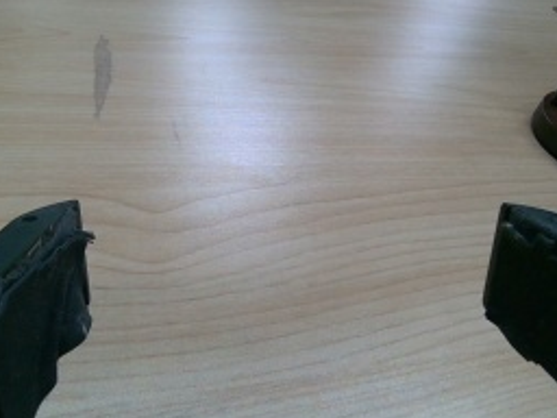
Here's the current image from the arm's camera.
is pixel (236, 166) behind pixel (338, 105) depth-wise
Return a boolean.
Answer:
False
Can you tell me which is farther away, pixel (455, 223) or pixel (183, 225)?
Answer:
pixel (455, 223)
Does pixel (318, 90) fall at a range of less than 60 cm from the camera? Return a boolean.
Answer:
True
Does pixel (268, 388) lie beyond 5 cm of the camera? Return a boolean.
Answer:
True
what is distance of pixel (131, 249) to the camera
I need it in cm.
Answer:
16.0
